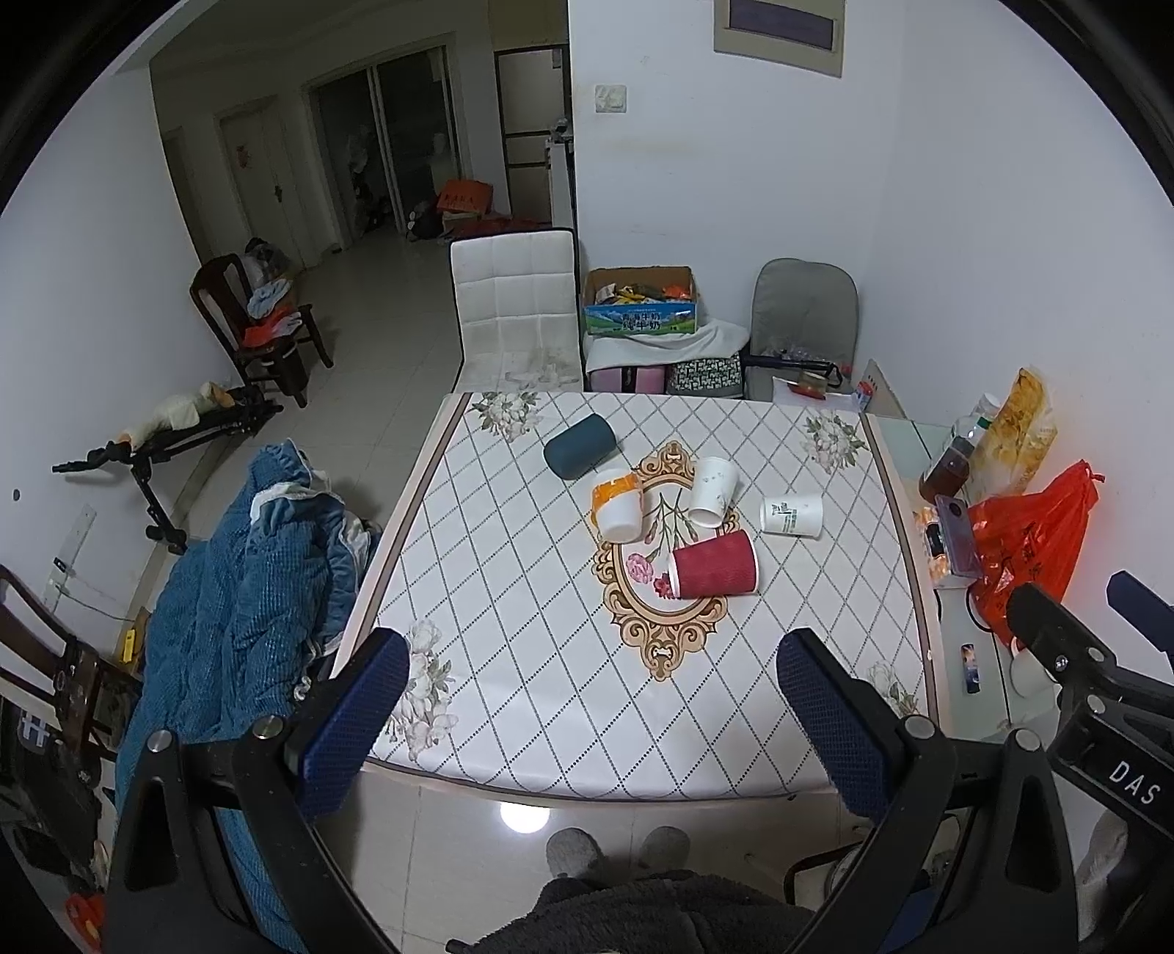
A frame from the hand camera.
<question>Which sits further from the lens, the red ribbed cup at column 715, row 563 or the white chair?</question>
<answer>The white chair.</answer>
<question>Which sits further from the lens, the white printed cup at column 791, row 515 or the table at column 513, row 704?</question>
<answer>The white printed cup.</answer>
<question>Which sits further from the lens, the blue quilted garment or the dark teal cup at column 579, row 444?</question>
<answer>The blue quilted garment.</answer>
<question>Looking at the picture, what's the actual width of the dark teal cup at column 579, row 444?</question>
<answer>0.081m.</answer>
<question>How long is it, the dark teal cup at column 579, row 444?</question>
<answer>0.119m.</answer>
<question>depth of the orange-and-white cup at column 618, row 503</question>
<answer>0.624m.</answer>
